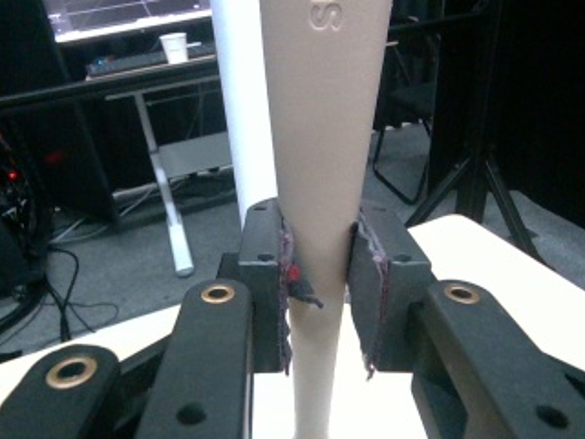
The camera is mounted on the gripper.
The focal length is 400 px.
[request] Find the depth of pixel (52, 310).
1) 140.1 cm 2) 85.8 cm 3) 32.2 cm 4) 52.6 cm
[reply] 1)
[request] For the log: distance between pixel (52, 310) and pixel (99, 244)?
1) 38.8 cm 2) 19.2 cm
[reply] 1)
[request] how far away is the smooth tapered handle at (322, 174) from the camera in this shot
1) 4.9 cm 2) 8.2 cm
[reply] 2)
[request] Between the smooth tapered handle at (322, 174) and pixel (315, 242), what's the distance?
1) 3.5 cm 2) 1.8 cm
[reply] 2)
